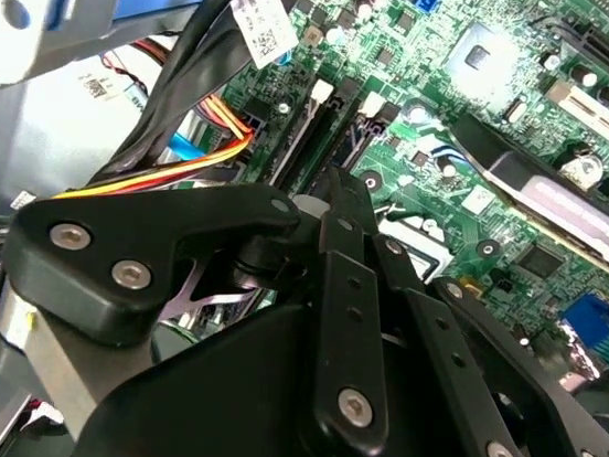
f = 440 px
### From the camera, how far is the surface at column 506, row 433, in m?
0.074 m or so.

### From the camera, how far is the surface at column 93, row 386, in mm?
Somewhere near 66 mm.

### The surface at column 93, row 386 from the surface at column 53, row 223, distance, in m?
Just about 0.029 m.

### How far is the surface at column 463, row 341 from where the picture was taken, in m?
Somewhere near 0.094 m.

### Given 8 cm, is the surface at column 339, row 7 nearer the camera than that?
no

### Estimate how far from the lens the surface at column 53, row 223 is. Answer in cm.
Around 7.5 cm.

